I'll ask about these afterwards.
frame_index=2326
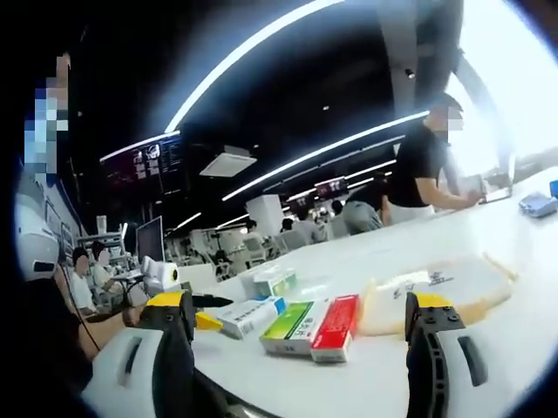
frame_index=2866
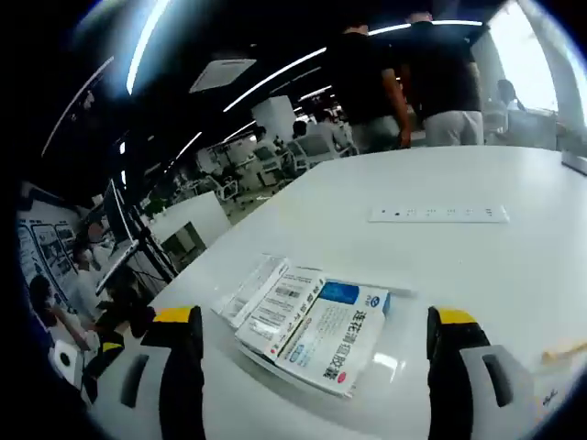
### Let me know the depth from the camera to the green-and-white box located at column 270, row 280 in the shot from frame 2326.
43 cm

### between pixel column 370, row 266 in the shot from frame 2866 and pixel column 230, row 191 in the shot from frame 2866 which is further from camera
Pixel column 230, row 191 in the shot from frame 2866

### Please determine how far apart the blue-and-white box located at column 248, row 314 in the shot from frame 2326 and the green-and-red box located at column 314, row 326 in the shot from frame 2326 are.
15 cm

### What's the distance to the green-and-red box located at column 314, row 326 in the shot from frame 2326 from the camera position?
21 cm

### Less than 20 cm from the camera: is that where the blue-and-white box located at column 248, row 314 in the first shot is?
No

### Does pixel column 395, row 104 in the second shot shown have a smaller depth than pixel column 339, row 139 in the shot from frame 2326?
Yes

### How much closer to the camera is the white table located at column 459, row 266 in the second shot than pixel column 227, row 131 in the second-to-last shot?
259 cm

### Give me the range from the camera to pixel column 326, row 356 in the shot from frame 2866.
15 cm

